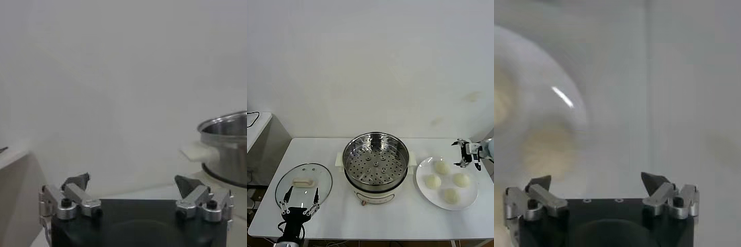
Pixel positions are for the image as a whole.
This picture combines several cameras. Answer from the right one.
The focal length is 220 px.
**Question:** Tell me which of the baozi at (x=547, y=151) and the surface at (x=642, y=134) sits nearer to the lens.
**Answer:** The baozi at (x=547, y=151).

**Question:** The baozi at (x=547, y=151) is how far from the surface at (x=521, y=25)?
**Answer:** 8 inches.

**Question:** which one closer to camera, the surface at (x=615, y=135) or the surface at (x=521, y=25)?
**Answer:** The surface at (x=521, y=25).

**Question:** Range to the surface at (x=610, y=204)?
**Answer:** 6 inches.

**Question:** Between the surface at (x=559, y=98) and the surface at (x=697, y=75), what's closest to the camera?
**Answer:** The surface at (x=559, y=98).

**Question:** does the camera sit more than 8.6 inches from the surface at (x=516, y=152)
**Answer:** Yep.

